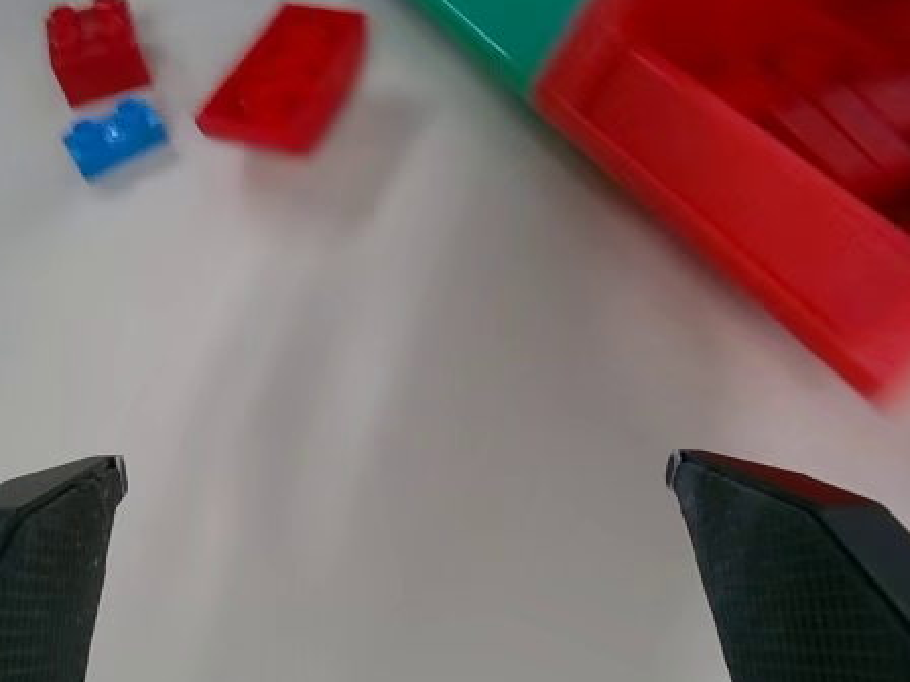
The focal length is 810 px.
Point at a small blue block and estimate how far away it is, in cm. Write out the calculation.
Pixel: (100, 143)
Edge pixels: (71, 156), (157, 115)
Size in pixels = √((157 - 71)² + (156 - 115)²) = 95 px
Actual size ≈ 3.2 cm
Depth = focal length · actual size / size in pixels = 810 · 3.2 / 95 = 27.3 cm
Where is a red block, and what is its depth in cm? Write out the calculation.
Pixel: (96, 55)
Edge pixels: (81, 8), (109, 97)
Size in pixels = √((109 - 81)² + (97 - 8)²) = 93 px
Actual size ≈ 3.4 cm
Depth = focal length · actual size / size in pixels = 810 · 3.4 / 93 = 29.6 cm
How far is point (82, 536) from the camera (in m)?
0.088
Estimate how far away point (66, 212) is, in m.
0.266
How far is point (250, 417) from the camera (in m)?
0.214
